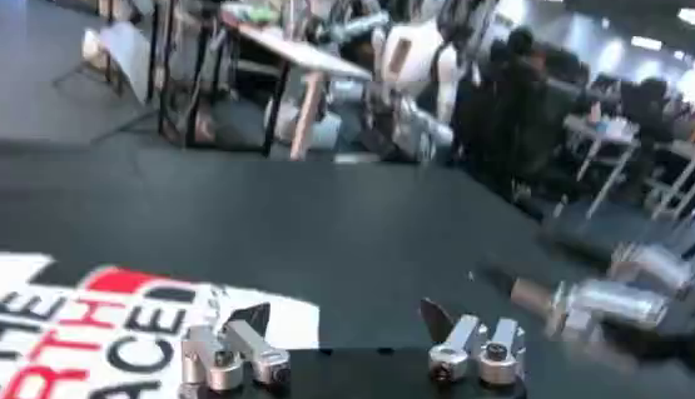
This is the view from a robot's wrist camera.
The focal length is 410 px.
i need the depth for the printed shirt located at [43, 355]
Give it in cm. 26
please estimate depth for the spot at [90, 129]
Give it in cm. 231
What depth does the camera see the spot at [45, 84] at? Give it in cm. 272
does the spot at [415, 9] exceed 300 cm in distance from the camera no
